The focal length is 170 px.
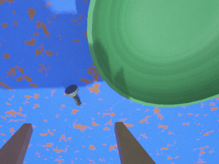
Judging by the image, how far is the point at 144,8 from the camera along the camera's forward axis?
0.136m

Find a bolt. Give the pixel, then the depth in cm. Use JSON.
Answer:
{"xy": [72, 93], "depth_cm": 16.1}

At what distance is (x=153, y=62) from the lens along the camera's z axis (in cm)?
16.3

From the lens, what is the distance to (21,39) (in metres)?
0.135

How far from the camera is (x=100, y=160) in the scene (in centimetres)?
26.1

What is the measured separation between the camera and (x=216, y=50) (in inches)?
6.32

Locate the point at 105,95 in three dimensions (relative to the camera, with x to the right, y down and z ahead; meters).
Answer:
(-0.007, 0.015, 0.187)

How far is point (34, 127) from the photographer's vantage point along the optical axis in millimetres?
201

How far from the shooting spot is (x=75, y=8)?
13.0 centimetres

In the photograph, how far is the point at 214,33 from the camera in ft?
0.517

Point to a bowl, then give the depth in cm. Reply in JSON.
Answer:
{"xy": [197, 4], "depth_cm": 14.2}
